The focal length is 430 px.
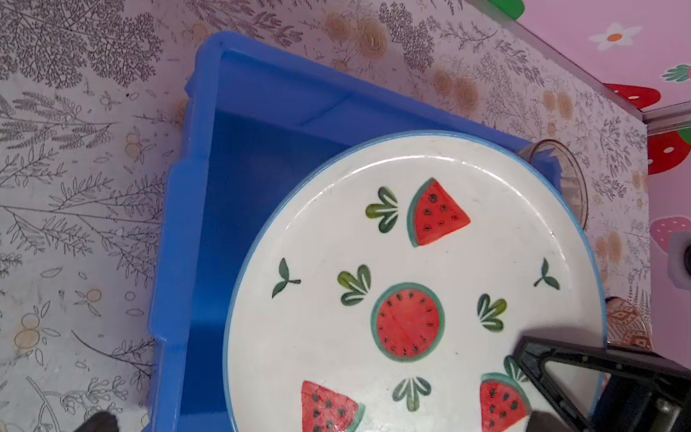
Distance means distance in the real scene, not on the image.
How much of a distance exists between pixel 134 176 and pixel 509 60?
1.605 feet

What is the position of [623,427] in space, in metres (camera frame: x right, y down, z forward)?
(0.145, 0.103, 0.240)

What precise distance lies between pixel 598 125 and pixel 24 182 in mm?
755

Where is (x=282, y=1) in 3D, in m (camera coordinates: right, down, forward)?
(-0.059, -0.185, 0.384)

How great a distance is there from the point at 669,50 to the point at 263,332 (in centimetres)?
74.0

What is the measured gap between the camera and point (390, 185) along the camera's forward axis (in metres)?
0.225

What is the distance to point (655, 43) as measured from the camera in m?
0.638

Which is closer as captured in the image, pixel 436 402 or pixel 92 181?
pixel 436 402

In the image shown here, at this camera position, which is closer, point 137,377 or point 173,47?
point 137,377

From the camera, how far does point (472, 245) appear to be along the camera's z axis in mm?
244

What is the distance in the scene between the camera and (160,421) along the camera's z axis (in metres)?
0.220

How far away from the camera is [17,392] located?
26.2 cm

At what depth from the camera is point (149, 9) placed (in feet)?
1.040

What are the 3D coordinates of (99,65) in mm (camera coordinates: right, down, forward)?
(-177, -101, 296)

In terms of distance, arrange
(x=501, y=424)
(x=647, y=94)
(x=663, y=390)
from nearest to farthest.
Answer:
(x=663, y=390), (x=501, y=424), (x=647, y=94)

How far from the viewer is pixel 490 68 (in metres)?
0.552

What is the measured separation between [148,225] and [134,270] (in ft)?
0.101

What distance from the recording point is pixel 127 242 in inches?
11.85

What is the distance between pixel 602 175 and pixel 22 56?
74.7cm

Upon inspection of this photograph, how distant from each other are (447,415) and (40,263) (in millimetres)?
266

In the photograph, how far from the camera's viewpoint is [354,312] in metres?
0.229

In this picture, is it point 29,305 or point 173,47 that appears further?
point 173,47

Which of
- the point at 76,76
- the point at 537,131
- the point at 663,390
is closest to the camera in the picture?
the point at 663,390
